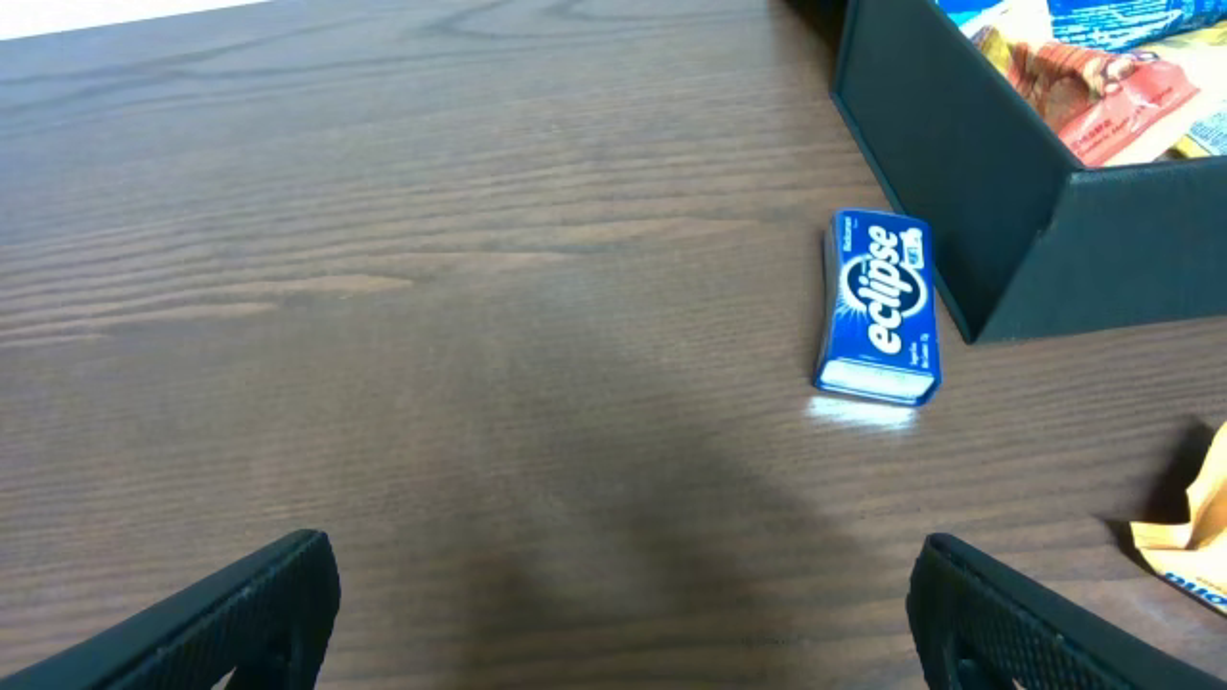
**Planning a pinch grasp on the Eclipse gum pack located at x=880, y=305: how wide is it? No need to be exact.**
I'd put it at 4 cm.

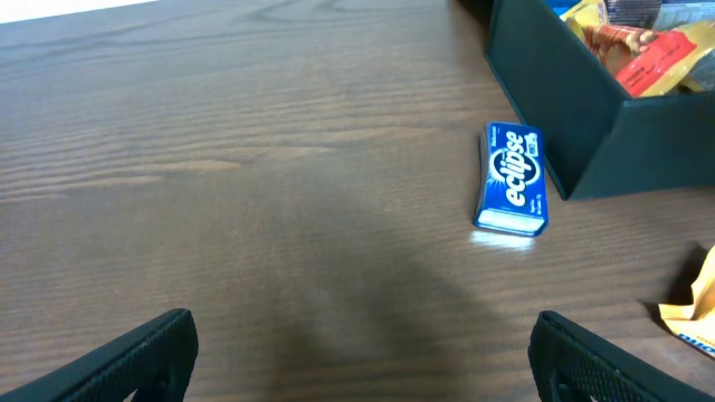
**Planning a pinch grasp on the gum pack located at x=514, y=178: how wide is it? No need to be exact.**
I'd put it at 4 cm.

